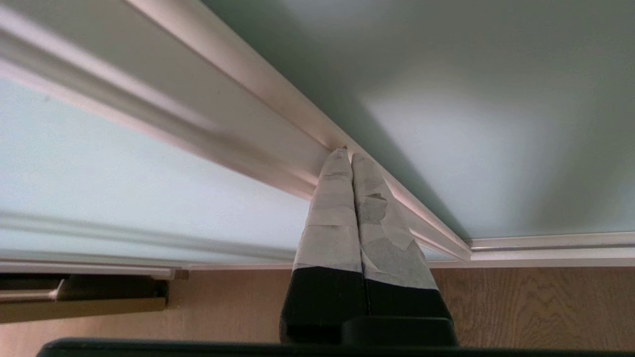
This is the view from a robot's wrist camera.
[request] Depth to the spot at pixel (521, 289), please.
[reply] About 0.659 metres.
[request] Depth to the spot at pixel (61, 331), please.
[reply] About 1.403 metres.
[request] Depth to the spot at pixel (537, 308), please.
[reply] About 0.638 metres.
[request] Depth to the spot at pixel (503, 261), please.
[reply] About 0.644 metres.
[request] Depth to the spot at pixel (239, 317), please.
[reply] About 0.986 metres.
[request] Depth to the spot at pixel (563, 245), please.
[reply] About 0.580 metres.
